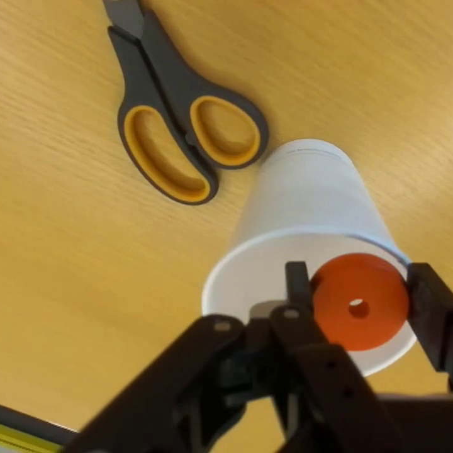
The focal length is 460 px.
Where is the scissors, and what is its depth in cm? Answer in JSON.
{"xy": [179, 85], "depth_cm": 23.1}
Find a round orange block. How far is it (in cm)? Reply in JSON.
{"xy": [374, 300], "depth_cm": 15.9}
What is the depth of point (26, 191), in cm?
27.6
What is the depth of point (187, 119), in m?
0.24
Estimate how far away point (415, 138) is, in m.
0.25
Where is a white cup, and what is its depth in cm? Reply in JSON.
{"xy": [311, 195], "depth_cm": 18.0}
